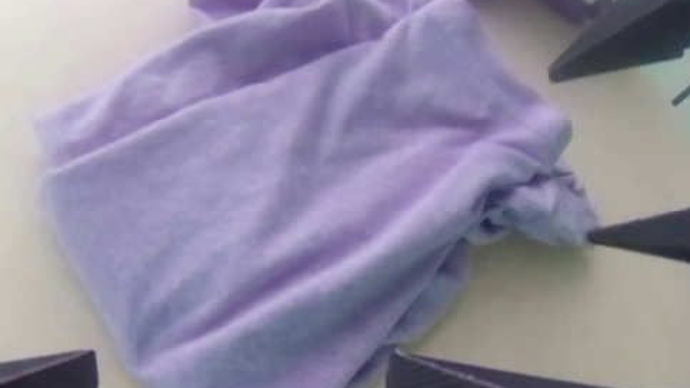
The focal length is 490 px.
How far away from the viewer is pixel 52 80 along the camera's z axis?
0.223m

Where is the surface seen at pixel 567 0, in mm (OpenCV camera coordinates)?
(255, -214, 479)

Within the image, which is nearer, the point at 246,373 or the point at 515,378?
the point at 515,378

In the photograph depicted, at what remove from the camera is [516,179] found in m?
0.250

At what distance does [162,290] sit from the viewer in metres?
0.176

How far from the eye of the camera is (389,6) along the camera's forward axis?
323 millimetres

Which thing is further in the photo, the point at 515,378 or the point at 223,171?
the point at 223,171

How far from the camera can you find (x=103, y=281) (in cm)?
17.3

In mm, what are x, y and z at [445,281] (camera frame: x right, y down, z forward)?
(50, 41, 234)

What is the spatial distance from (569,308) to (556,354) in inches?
1.38

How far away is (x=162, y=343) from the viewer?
0.171 metres

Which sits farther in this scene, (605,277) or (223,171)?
(605,277)

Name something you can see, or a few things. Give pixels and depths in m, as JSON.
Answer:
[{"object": "t-shirt", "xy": [305, 161], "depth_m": 0.219}]

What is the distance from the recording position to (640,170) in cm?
41.7

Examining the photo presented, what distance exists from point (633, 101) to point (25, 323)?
1.922 feet

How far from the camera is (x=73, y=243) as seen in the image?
17.5cm

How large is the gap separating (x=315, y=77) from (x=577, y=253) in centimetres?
21.4

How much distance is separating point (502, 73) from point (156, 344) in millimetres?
246
